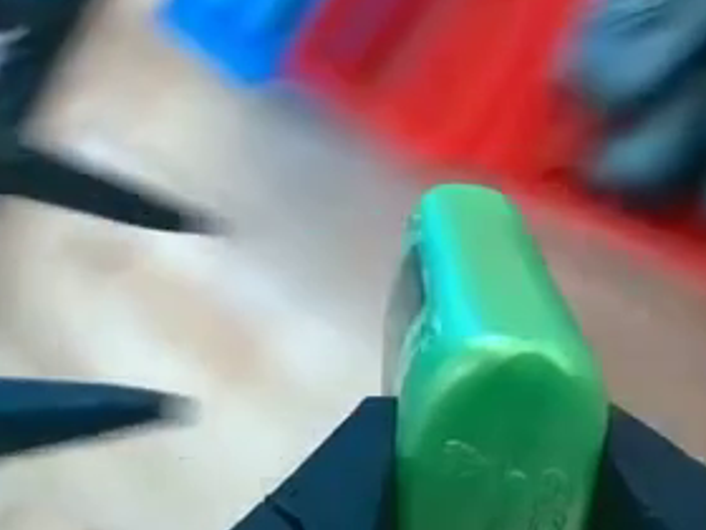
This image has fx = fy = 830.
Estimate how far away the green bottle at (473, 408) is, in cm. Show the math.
Actual size ≈ 2.1 cm
Opposite edges: (399, 414), (607, 399)
Size in pixels = sqrt((607 - 399)^2 + (414 - 399)^2) = 209 px
Depth = focal length * actual size / size in pixels = 830 * 2.1 / 209 = 8.3 cm
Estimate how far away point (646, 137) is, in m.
0.264
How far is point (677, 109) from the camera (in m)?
0.261
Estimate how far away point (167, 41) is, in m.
0.535
